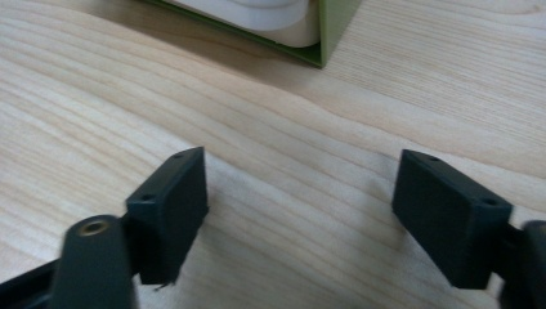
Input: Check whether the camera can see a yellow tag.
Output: no
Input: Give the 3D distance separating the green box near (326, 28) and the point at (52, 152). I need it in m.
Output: 0.124 metres
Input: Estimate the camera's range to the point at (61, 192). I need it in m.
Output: 0.108 metres
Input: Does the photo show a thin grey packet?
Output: no
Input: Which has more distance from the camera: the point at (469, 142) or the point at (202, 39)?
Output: the point at (202, 39)
